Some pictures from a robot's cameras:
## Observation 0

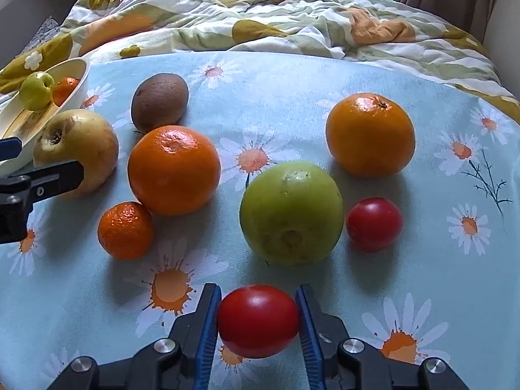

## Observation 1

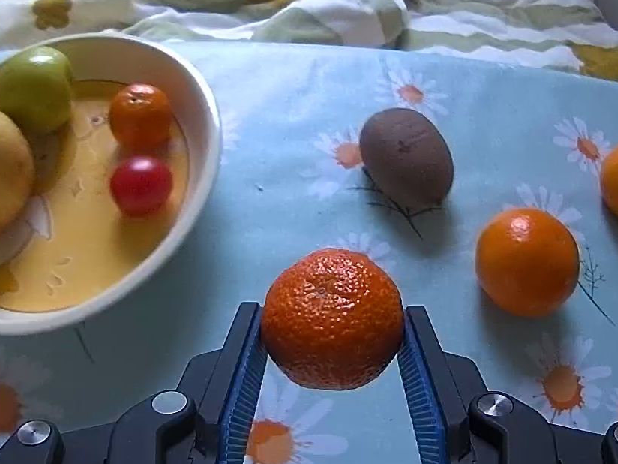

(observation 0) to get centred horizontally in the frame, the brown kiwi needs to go right.
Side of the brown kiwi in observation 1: right.
